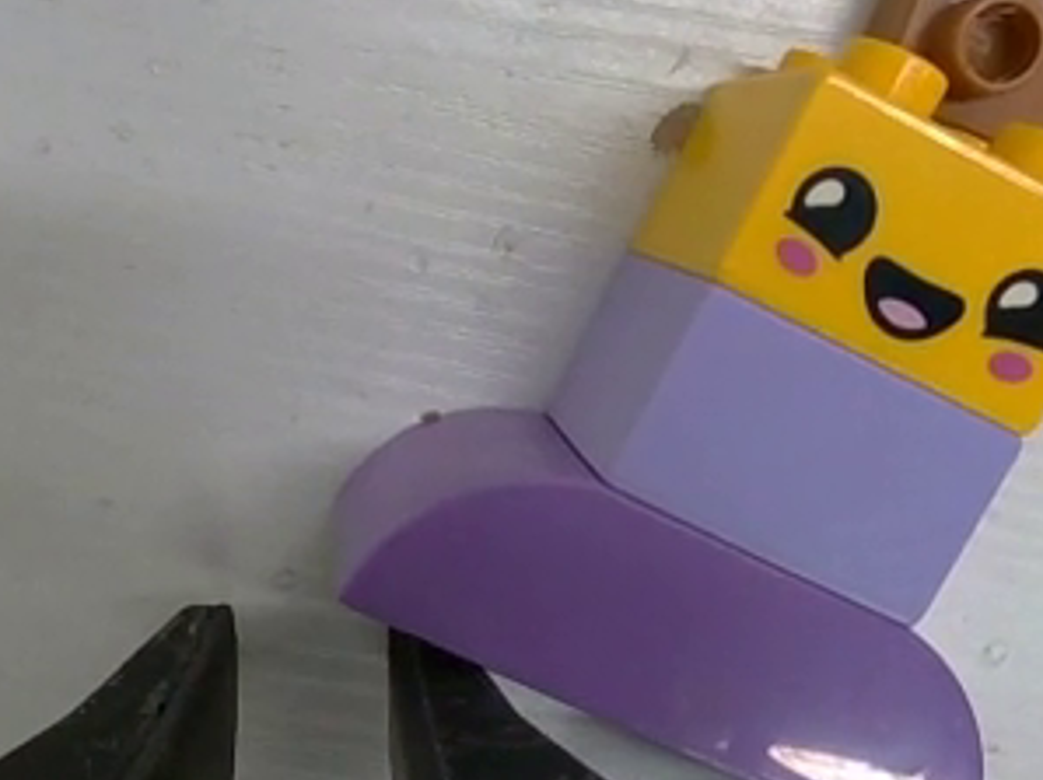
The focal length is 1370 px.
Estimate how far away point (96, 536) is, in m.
0.15
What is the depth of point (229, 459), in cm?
14.7
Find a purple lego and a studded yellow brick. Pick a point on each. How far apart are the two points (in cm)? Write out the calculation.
Purple lego: pixel (481, 536), depth ≈ 11.9 cm
Studded yellow brick: pixel (943, 253), depth ≈ 11.2 cm
Offset in the image plane ≈ 4.4 cm
Depth offset = 11.9 − 11.2 = 0.7 cm
Distance = √(offset in the image plane² + depth offset²) = √(4.4² + 0.7²) = 4.5 cm
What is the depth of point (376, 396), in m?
0.14
